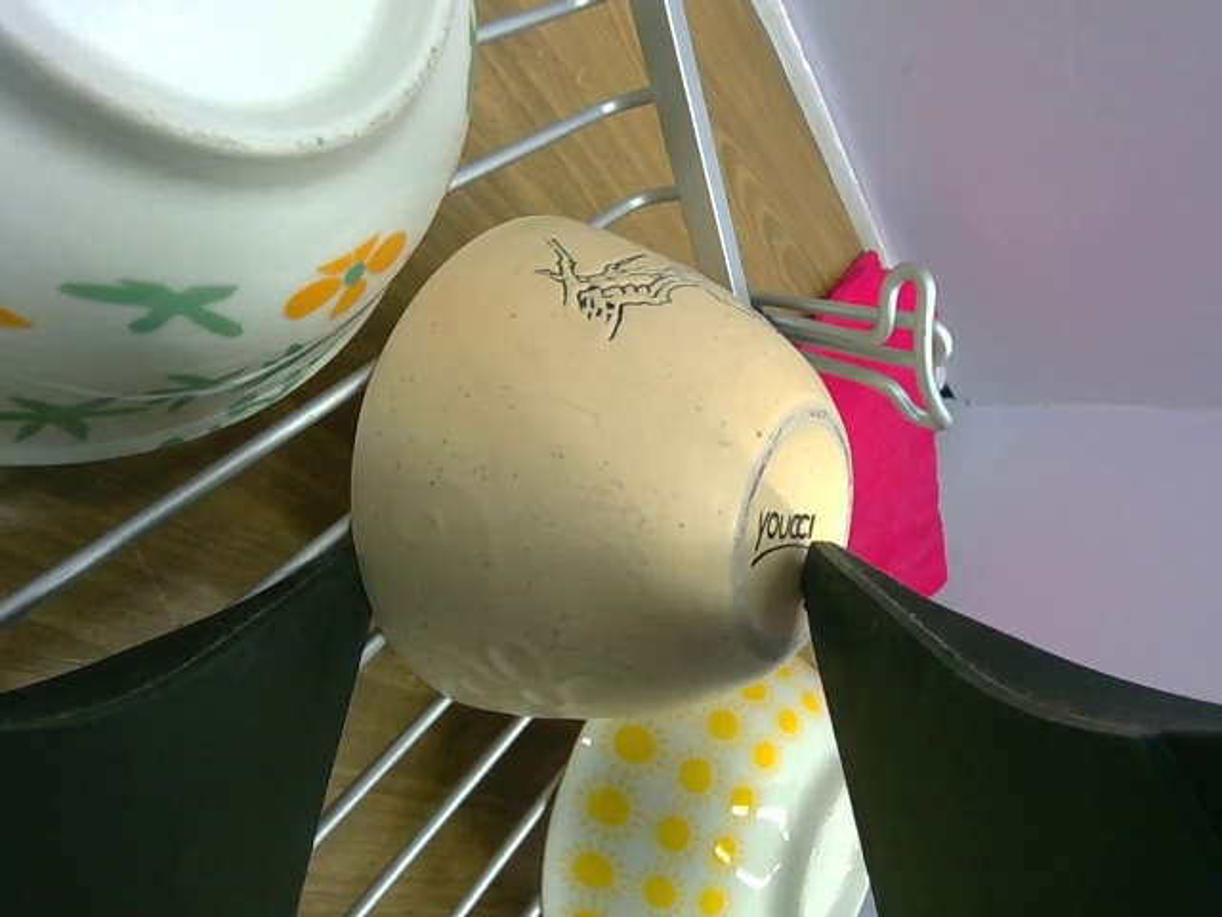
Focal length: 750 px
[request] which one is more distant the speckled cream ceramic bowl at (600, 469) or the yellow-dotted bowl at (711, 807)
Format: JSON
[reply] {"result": "yellow-dotted bowl"}
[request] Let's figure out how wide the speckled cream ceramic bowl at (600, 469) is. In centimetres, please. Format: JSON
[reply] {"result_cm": 8.3}
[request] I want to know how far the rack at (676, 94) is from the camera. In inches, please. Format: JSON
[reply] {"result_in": 6.7}
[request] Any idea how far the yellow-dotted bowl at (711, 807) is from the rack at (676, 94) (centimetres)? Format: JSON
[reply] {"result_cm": 16.7}
